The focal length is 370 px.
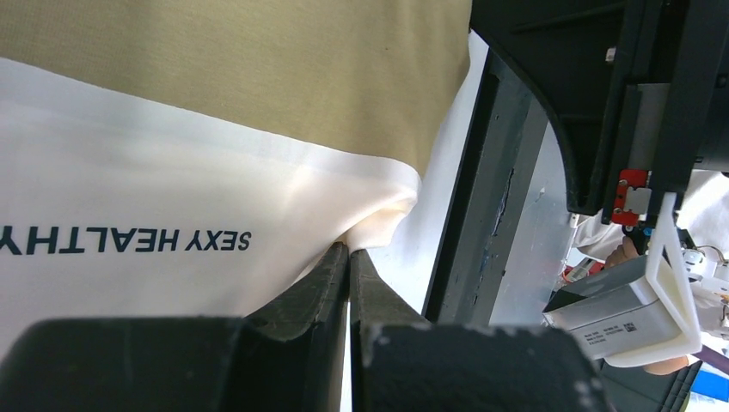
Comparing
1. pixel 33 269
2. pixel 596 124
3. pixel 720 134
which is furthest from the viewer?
pixel 596 124

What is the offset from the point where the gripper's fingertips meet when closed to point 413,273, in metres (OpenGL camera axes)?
(0.038, -0.024, -0.091)

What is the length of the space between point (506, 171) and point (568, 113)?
0.530 feet

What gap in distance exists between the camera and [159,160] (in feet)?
0.330

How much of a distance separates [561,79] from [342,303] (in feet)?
0.431

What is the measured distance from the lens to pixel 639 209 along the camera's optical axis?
5.09 inches

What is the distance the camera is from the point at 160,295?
112mm

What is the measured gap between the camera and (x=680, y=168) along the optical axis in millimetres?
120

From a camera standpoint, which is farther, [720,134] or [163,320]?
[720,134]

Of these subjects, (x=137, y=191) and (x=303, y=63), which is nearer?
(x=137, y=191)

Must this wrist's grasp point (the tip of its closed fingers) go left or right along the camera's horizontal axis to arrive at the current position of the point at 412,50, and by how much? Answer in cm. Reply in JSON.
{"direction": "right", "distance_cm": 2.7}

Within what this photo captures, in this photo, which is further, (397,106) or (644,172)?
(397,106)

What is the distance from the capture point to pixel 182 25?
0.094 m

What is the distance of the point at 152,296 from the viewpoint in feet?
0.360

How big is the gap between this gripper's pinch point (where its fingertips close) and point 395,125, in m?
0.060

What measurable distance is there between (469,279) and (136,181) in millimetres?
282

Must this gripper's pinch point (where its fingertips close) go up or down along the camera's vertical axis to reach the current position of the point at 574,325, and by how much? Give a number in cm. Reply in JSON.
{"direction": "down", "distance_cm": 3.2}

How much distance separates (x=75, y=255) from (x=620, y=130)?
0.566 feet

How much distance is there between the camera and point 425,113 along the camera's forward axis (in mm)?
188

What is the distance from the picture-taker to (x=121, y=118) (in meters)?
0.091

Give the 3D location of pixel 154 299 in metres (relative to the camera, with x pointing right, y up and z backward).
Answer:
(-0.062, -0.027, -0.110)

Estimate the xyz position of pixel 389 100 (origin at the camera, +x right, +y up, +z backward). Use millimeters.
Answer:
(12, 48, -162)

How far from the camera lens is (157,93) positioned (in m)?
0.095

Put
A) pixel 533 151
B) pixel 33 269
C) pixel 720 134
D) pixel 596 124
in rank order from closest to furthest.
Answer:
pixel 33 269 < pixel 720 134 < pixel 596 124 < pixel 533 151

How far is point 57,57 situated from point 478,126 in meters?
0.243

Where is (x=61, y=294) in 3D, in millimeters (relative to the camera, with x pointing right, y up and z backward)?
(-75, -21, -92)

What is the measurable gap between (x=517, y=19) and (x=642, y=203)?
0.096 meters
